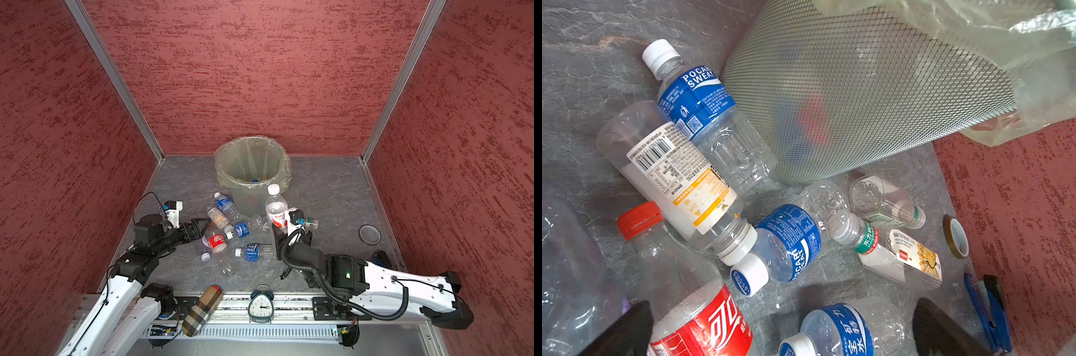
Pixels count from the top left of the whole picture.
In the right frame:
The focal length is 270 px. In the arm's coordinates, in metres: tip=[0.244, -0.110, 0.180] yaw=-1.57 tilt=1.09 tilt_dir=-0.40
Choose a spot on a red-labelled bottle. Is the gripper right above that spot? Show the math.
Red-labelled bottle: at (702, 337)
Where the gripper would land: (671, 316)
Gap right in the image ≈ 0.021 m
Gap up in the image ≈ -0.012 m
Image right, in the arm's axes = (cos(yaw), sin(yaw)) = (cos(-1.57), sin(-1.57)) = (0.001, -1.000)
Image up, in the arm's axes = (-sin(yaw), cos(yaw)) = (1.000, 0.001)
Move = gap right × image right + gap up × image up = 0.021 × (0.001, -1.000) + (-0.012) × (1.000, 0.001) = (-0.012, -0.021) m
New position = tip + move = (0.244, -0.110) + (-0.012, -0.021) = (0.232, -0.131) m
Distance to move = √((-0.012)² + (-0.021)²) = 0.024 m
Lined up (within 0.02 m)? 0.024 ≥ 0.02, so no
